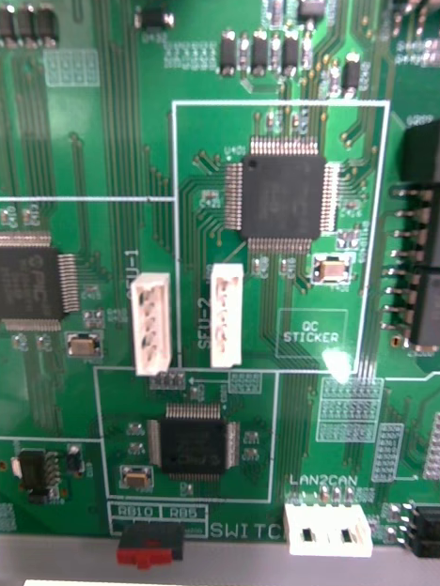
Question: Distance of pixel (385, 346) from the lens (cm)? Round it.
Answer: 5 centimetres

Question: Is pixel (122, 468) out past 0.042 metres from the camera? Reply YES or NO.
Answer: YES

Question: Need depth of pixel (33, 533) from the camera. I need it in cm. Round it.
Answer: 6 centimetres

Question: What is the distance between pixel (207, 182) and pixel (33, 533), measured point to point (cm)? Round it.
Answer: 6 centimetres

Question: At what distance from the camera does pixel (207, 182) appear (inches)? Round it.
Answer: 2 inches

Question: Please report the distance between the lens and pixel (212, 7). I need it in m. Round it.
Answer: 0.04 metres

